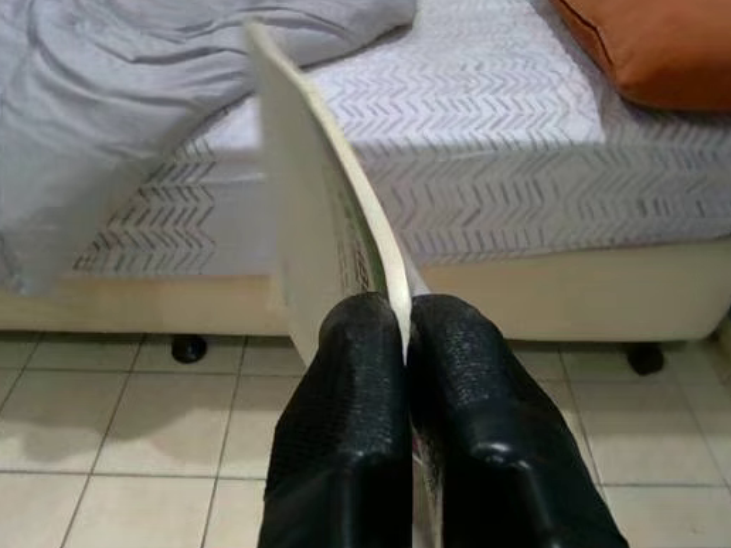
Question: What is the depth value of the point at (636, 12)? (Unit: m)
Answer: 0.684 m.

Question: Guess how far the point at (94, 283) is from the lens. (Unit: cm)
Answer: 83.3 cm.

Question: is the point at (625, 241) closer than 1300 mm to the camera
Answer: Yes.

